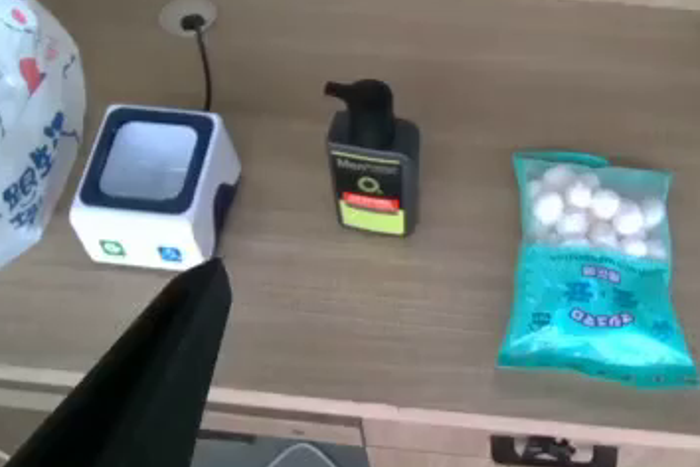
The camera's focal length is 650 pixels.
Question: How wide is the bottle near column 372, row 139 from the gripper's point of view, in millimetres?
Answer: 64 mm or so.

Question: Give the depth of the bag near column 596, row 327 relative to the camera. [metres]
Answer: I'd say 0.462 m.

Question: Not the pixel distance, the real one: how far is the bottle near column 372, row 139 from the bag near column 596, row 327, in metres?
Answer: Looks like 0.205 m.

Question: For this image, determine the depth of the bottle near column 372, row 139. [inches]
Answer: The depth is 17.3 in.

